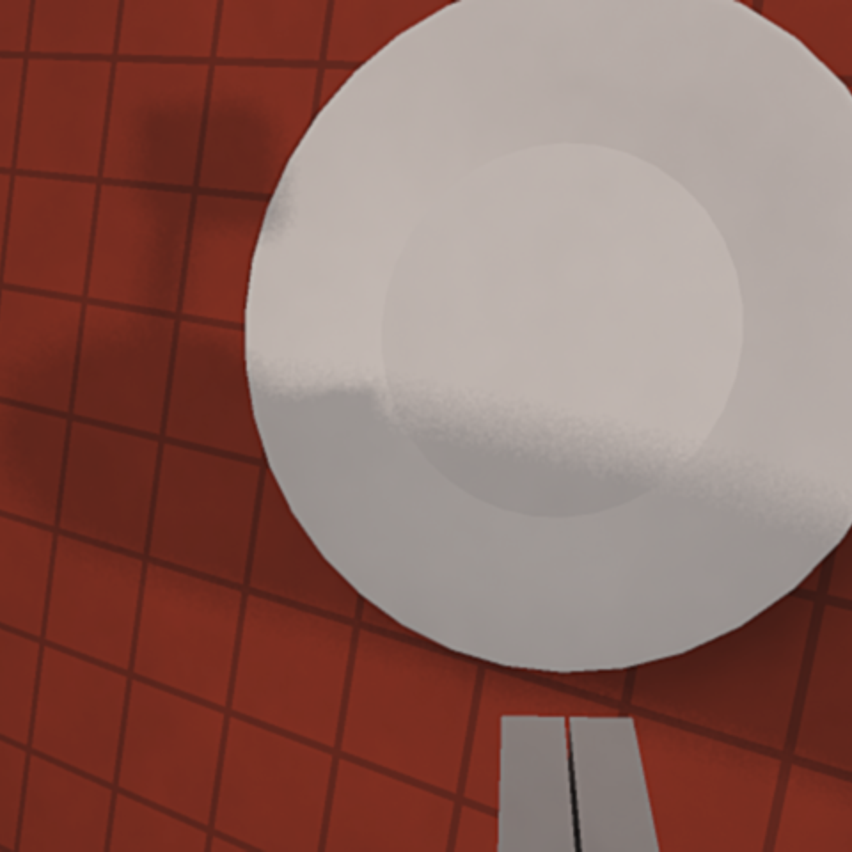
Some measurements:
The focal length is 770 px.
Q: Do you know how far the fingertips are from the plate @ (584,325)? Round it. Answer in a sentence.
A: Distance from the claw tips to the plate @ (584,325) is estimated at 20cm.
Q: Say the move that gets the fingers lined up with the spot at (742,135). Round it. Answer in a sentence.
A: For the TCP to aim directly at the spot at (742,135), the required in-plane correction is 7cm to the right and 9cm up.
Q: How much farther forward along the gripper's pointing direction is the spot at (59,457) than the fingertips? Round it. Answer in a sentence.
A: Counting only the direction the gripper points, the spot at (59,457) is ahead of the jaw tips by 26cm.
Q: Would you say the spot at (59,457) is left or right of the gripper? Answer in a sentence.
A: To reach the spot at (59,457), the hand has to go left.
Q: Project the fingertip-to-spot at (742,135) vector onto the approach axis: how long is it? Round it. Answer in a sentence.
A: The approach depth from the fingertips to the spot at (742,135) is about 19cm.
